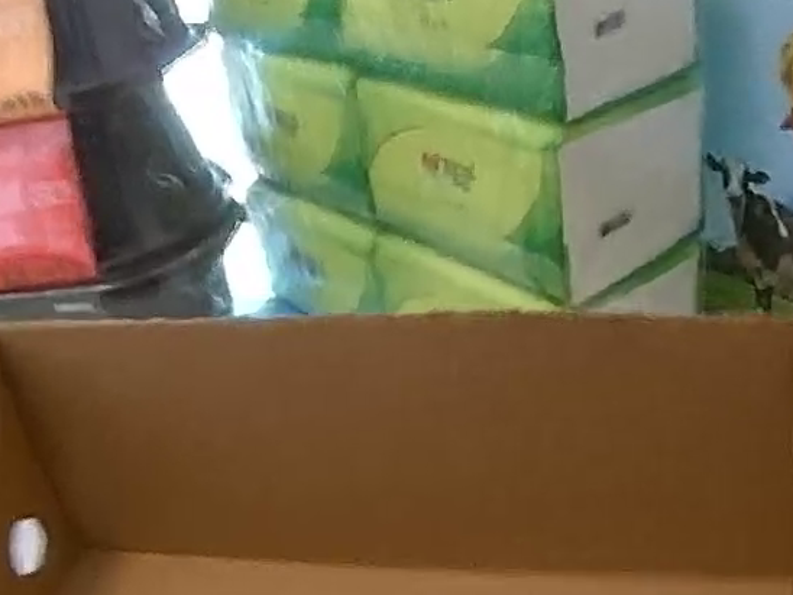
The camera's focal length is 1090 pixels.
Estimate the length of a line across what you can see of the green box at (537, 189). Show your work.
Actual span ≈ 15.5 cm
Endpoints: (370, 191), (697, 188)
Apparent span = √((697 - 370)² + (191 - 188)²) = 327 px
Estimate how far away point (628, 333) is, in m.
0.366
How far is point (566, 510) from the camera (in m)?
0.422
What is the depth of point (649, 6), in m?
0.407
